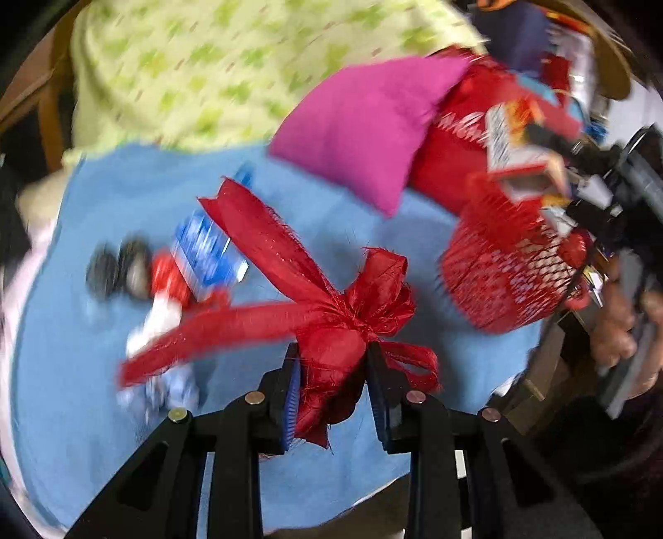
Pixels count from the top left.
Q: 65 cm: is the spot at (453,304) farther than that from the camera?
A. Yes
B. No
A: B.
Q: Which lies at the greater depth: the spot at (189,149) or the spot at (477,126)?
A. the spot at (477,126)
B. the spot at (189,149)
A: B.
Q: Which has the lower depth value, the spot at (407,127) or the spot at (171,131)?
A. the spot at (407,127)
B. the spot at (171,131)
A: A.
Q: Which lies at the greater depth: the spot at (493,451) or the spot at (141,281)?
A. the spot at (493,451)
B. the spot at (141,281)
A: B.
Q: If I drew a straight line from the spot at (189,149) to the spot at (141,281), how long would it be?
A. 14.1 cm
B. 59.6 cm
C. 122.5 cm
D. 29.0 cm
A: B.
